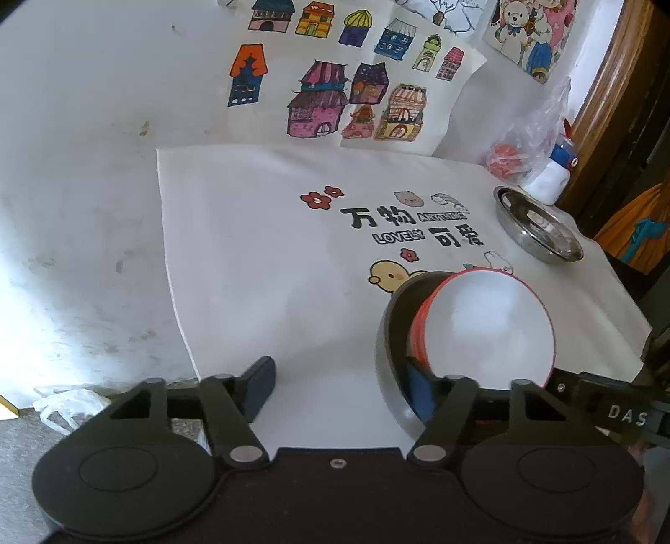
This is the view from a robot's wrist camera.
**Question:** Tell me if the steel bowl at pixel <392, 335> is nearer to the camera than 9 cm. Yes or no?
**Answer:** No

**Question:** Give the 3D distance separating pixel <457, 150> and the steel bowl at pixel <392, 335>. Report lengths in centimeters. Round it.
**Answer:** 51 cm

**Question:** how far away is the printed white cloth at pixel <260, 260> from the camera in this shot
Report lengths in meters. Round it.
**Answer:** 0.24 m

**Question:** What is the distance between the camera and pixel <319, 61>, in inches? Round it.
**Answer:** 12 in

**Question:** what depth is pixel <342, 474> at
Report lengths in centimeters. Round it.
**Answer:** 5 cm

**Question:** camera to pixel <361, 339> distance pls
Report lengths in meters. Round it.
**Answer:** 0.21 m

